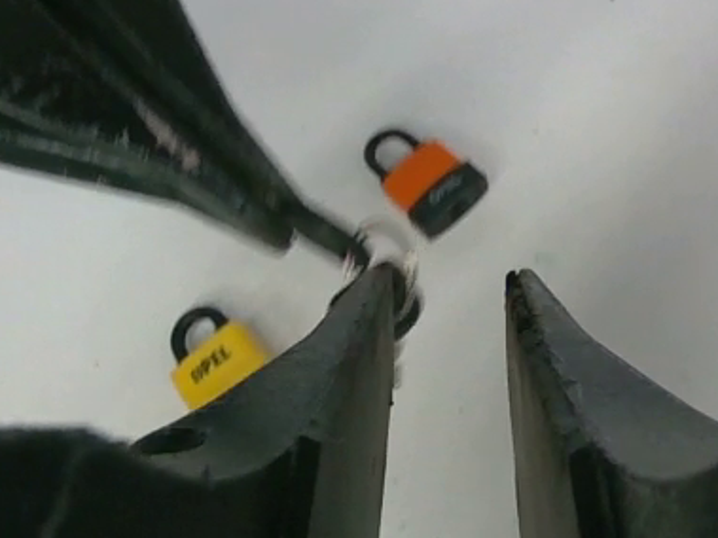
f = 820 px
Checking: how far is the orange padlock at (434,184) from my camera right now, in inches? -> 17.4 inches
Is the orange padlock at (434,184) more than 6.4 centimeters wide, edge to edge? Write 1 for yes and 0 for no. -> 0
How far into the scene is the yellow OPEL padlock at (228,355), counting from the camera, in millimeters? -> 406 millimeters
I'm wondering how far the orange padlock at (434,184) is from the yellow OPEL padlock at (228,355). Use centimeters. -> 13.7 centimeters
